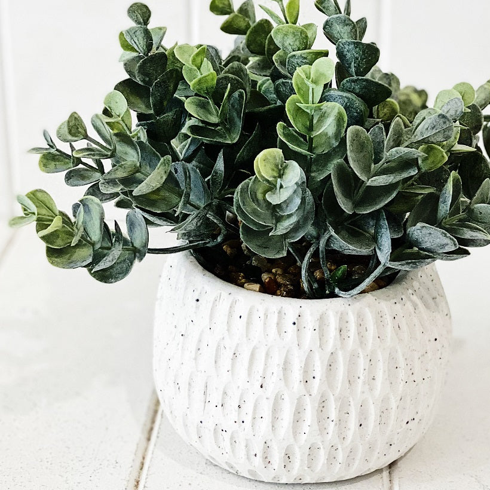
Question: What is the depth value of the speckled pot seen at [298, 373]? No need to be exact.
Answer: 0.52 m.

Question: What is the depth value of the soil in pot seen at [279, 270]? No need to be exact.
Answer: 0.55 m.

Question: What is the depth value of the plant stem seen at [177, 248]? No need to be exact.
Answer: 0.53 m.

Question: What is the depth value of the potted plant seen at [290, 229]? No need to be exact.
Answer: 0.49 m.

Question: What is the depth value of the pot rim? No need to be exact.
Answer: 0.52 m.

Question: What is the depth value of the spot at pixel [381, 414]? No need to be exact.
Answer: 0.54 m.

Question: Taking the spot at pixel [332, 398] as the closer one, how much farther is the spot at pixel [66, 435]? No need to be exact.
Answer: 0.08 m.

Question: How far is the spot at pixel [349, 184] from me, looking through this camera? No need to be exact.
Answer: 0.50 m.

